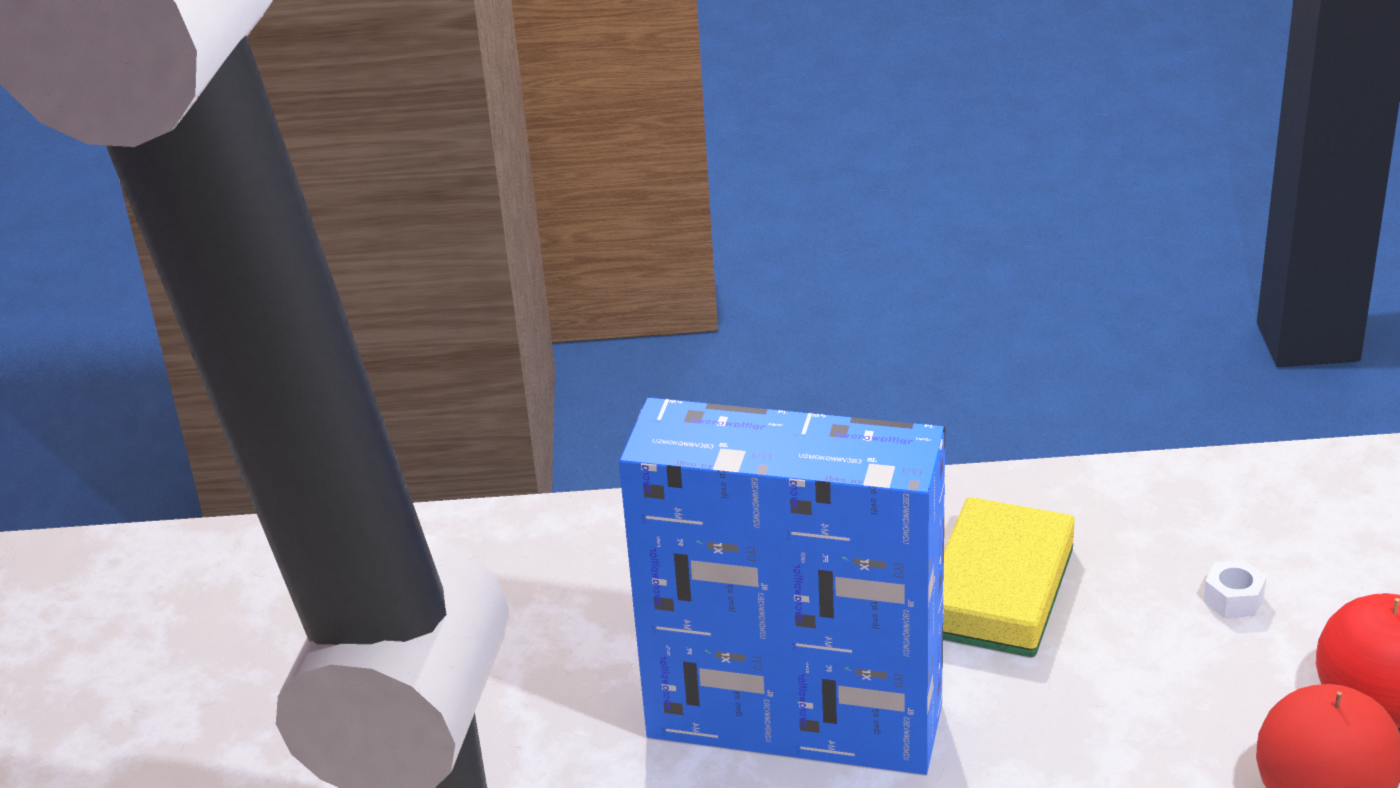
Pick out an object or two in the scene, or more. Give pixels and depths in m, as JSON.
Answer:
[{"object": "nut", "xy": [1227, 584], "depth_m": 1.319}]

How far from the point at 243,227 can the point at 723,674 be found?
0.440m

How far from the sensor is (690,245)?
2.609m

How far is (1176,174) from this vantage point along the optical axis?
9.621ft

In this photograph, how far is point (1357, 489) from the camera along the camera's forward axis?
1.392 meters

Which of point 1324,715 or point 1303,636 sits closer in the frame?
point 1324,715

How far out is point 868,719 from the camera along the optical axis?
3.919 feet

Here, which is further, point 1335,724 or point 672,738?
point 672,738

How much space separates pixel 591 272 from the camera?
2626mm

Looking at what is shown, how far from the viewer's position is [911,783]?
1.206 meters

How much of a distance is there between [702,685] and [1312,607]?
383 mm

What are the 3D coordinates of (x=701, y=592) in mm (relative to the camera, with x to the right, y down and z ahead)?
(1, 108, 1168)

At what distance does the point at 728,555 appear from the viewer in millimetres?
1148

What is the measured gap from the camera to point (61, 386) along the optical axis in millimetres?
2674

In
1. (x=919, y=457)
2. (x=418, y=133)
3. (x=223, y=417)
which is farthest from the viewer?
(x=418, y=133)

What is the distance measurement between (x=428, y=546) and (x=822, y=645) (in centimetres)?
25.2

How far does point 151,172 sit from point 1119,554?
715 mm

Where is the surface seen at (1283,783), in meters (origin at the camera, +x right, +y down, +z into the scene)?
(0.308, 0.206, 1.137)
